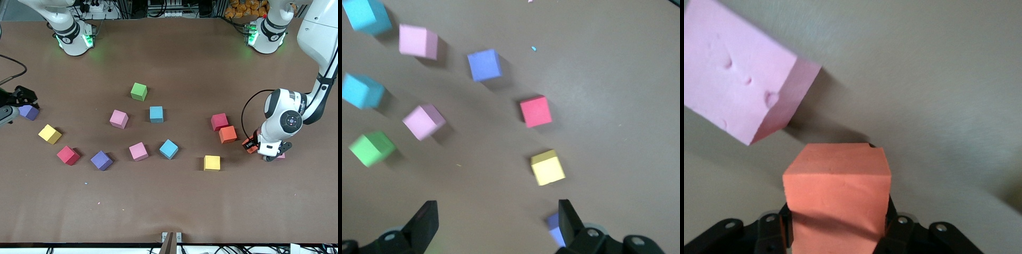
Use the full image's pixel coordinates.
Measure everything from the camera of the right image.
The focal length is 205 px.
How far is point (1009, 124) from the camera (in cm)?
17.1
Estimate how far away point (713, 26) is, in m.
0.11
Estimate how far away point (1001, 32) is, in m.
0.15
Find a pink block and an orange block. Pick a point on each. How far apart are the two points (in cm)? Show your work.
Pink block: at (736, 69), depth ~ 11.2 cm
Orange block: at (837, 199), depth ~ 12.1 cm
Gap in the image plane ~ 9.2 cm
Depth gap = 12.1 - 11.2 = 0.9 cm
Total distance = sqrt(gap in the image plane**2 + depth gap**2) = sqrt(9.2**2 + 0.9**2) = 9.2 cm
